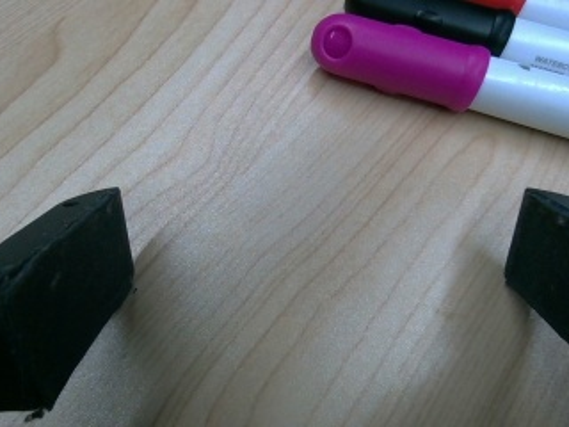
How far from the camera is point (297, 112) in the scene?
4.46 inches

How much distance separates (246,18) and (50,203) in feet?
0.271

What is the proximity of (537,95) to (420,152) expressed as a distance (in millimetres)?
32

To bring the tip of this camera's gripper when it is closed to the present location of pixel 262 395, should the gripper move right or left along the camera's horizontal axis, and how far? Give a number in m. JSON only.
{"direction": "left", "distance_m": 0.017}

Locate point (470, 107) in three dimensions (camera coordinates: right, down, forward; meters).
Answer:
(0.051, -0.029, 0.105)

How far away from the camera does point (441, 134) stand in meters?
0.110

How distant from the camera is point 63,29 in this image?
0.126m

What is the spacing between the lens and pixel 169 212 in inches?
4.00

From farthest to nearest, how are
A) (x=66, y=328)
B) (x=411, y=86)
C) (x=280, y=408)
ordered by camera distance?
(x=411, y=86) → (x=280, y=408) → (x=66, y=328)

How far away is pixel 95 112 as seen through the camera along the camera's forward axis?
113 mm

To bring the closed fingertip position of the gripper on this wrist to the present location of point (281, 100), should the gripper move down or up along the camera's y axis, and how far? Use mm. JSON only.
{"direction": "up", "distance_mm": 36}

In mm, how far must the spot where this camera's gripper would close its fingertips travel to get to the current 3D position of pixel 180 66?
65

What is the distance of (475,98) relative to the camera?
0.102 m

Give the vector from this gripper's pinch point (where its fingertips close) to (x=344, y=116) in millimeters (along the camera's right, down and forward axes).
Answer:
(5, -30, 1)

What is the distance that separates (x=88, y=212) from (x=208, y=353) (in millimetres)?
42

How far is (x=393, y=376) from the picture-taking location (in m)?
0.086

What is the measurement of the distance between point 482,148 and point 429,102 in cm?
2.1

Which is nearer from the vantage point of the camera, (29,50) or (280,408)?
(280,408)

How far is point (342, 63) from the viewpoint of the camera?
107mm

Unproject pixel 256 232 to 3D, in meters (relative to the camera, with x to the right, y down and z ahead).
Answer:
(-0.007, 0.005, 0.099)

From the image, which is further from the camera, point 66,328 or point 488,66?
point 488,66

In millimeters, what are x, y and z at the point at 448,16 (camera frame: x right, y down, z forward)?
(46, -55, 107)

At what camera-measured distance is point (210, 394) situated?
0.085 meters

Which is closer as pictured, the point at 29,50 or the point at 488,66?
the point at 488,66

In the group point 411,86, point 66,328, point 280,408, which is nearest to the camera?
point 66,328

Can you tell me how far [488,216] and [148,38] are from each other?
0.115m

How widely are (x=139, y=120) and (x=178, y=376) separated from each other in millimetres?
71
